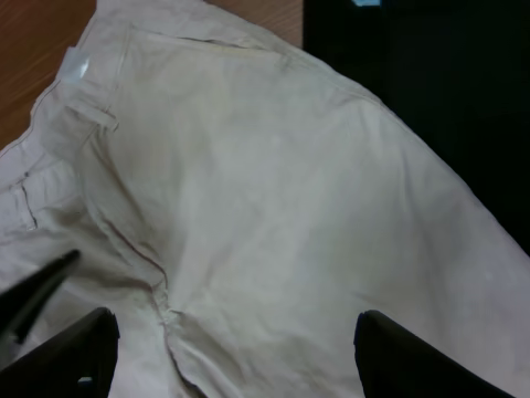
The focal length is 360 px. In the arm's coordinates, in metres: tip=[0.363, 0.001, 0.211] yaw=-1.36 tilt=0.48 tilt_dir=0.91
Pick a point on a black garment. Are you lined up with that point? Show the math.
Black garment: at (475, 65)
Spot straight below the gripper: (318, 222)
Gap right in the image ≈ 0.103 m
Gap up in the image ≈ 0.114 m
Image right, in the arm's axes = (cos(yaw), sin(yaw)) = (cos(-1.36), sin(-1.36)) = (0.209, -0.978)
Image up, in the arm's axes = (-sin(yaw), cos(yaw)) = (0.978, 0.209)
Move = gap right × image right + gap up × image up = 0.103 × (0.209, -0.978) + 0.114 × (0.978, 0.209) = (0.133, -0.077) m
New position = tip + move = (0.363, 0.001) + (0.133, -0.077) = (0.496, -0.076) m
Length of the move = √(0.133² + (-0.077)²) = 0.154 m
Lined up (within 0.02 m)? 0.154 ≥ 0.02, so no
